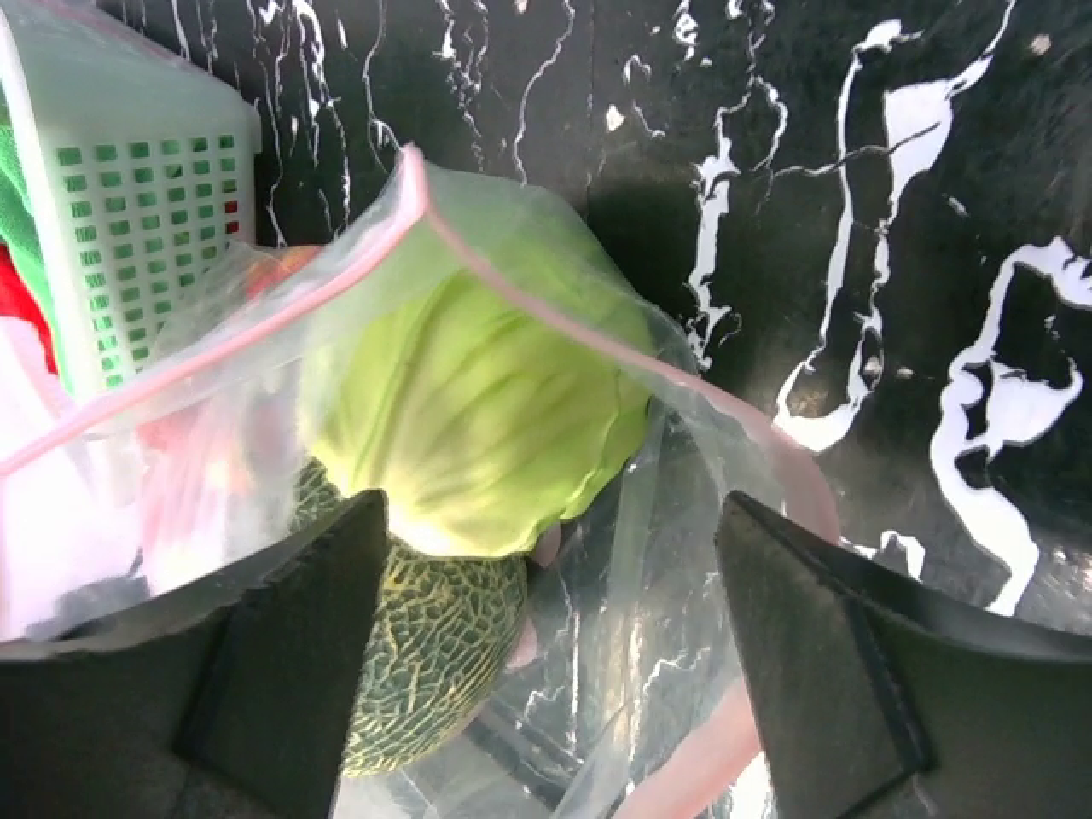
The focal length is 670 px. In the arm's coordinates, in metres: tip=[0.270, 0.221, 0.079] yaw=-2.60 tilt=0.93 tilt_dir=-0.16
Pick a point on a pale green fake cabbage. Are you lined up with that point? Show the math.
Pale green fake cabbage: at (490, 427)
Spot straight below the gripper: (702, 434)
Error right in the picture ≈ -0.027 m
Error up in the picture ≈ 0.009 m
Picture right, in the arm's axes = (cos(yaw), sin(yaw)) = (cos(-2.60), sin(-2.60)) = (-0.857, -0.516)
Picture up, in the arm's axes = (-sin(yaw), cos(yaw)) = (0.516, -0.857)
Move = error right * picture right + error up * picture up = -0.027 * (-0.857, -0.516) + 0.009 * (0.516, -0.857) = (0.028, 0.006) m
Target = tip + move = (0.270, 0.221) + (0.028, 0.006) = (0.298, 0.227) m
Distance to move = sqrt(0.028^2 + 0.006^2) = 0.029 m
Lined up (within 0.02 m)? 0.029 >= 0.02, so no
